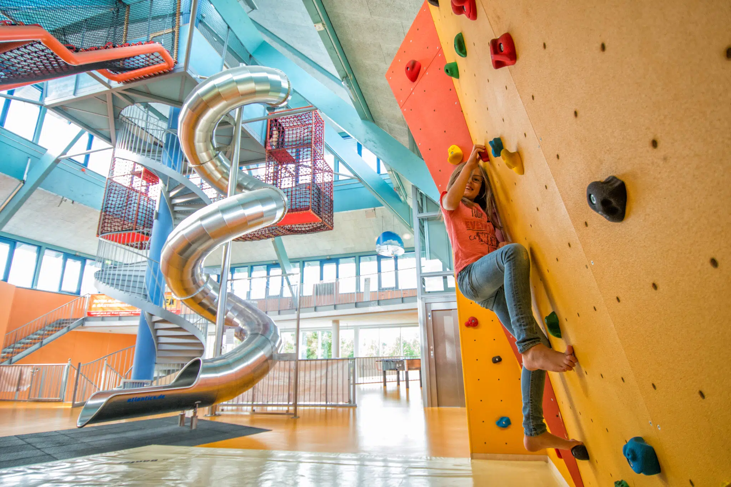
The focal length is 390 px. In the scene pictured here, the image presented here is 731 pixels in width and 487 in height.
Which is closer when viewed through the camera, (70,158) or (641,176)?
(641,176)

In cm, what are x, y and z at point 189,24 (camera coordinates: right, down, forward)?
(-302, -377, 669)

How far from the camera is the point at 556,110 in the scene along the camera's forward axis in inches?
35.4

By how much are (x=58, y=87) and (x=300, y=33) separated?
16.7ft

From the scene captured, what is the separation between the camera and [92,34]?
17.2ft

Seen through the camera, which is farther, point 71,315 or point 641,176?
point 71,315

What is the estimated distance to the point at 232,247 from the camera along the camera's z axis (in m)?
18.8

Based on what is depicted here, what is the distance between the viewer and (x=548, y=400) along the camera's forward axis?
2.16m

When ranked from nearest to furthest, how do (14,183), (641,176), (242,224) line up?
(641,176), (242,224), (14,183)

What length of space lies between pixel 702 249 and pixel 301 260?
1933 cm

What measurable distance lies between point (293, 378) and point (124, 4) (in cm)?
682

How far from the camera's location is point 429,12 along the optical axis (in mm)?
2123

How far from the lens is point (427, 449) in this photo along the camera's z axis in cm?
335

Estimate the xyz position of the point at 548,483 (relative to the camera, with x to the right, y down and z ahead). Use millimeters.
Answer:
(1021, 1338, 2170)

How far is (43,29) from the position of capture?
4.00m

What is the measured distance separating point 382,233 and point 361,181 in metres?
1.46

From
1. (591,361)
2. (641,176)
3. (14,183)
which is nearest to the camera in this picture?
(641,176)

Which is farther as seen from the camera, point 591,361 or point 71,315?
point 71,315

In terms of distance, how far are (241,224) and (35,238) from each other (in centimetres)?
1496

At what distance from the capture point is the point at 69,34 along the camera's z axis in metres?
4.62

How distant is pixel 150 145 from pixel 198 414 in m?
6.57

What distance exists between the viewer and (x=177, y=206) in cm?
873

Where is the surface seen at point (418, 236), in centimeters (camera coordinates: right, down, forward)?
(115, -16, 843)
